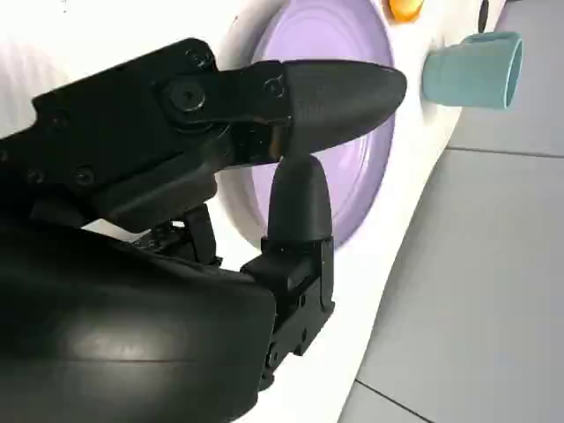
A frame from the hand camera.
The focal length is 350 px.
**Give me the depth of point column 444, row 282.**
The camera is 45.7 centimeters from point column 444, row 282.

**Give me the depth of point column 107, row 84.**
The camera is 6.6 centimeters from point column 107, row 84.

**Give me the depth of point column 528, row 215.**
The camera is 45.0 centimeters from point column 528, row 215.

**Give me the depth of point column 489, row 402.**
The camera is 37.6 centimeters from point column 489, row 402.

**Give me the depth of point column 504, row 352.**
The camera is 39.1 centimeters from point column 504, row 352.

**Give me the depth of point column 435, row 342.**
The camera is 42.8 centimeters from point column 435, row 342.

